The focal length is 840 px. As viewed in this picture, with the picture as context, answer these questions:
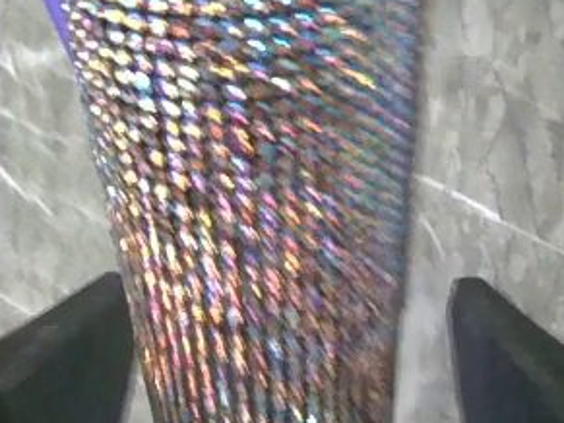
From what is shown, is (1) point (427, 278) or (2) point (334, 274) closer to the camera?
(2) point (334, 274)

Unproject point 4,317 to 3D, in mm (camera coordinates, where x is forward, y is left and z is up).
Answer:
(349, 113, -43)

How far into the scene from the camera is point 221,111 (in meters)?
0.079

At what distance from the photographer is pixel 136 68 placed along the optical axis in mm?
78

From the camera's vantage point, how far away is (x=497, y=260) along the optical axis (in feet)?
0.983

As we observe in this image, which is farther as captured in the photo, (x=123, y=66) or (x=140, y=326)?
(x=140, y=326)

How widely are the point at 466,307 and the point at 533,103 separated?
0.557 feet

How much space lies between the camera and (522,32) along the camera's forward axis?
280mm

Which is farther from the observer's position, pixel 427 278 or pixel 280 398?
pixel 427 278

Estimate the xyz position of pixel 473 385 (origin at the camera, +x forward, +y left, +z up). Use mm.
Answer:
(124, -28, -26)

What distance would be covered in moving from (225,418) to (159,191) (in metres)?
0.034

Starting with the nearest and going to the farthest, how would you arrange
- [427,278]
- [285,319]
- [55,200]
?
[285,319] → [427,278] → [55,200]

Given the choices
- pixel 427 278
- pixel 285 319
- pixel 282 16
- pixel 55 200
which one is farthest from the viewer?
pixel 55 200

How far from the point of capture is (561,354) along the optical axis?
106 mm

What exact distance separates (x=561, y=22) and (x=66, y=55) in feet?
0.586

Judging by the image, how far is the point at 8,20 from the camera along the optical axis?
0.319 m

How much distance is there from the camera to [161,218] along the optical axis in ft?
0.292

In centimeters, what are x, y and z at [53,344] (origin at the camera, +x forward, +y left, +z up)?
(10.8, 2.9, -1.7)

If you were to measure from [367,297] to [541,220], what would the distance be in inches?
8.32

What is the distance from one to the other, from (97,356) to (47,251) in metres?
0.224

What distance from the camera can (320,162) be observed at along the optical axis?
83mm

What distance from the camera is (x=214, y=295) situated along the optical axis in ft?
0.306

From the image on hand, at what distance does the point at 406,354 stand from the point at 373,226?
23.2 cm
